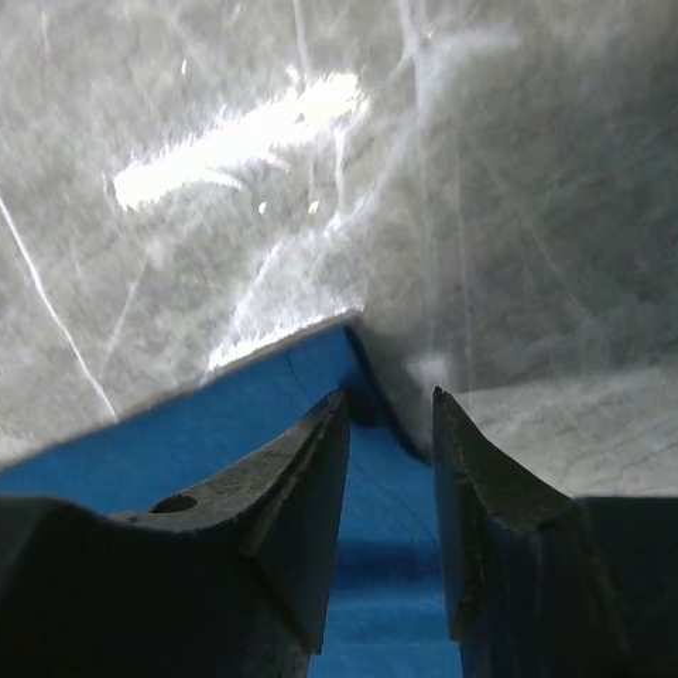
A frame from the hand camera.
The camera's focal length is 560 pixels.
Question: I want to know the distance between the gripper fingertips and the navy cloth at pixel (386, 629).
Answer: Roughly 115 mm.

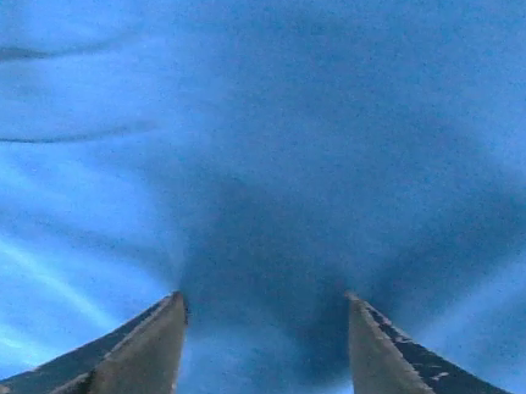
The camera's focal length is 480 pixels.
Question: I want to know the distance between the gripper fingertips and the blue cloth at pixel (259, 137).
Answer: Roughly 53 mm.

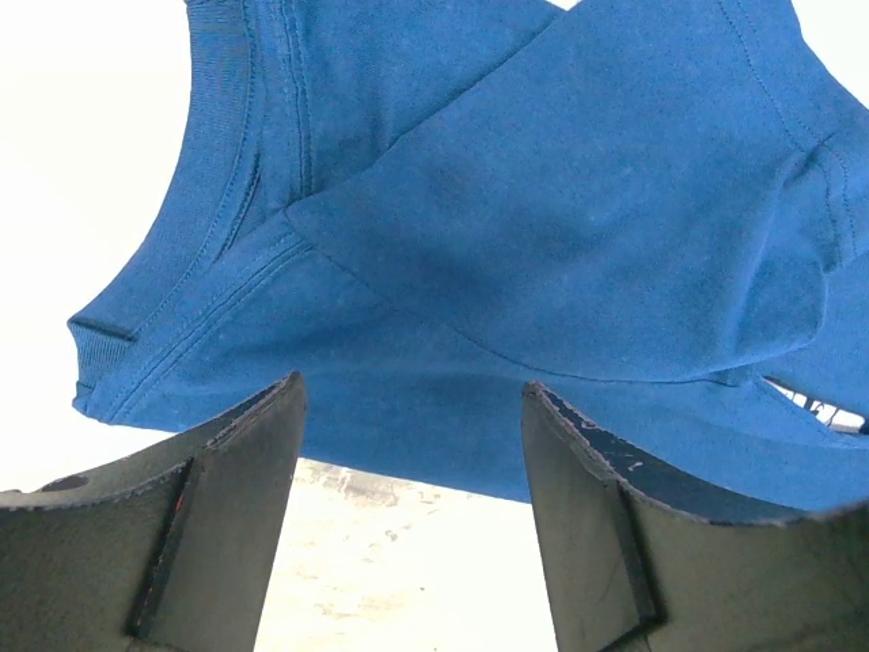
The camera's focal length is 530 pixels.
Question: I want to know the distance between the gripper fingertips and the navy cloth at pixel (436, 207).
Answer: Roughly 75 mm.

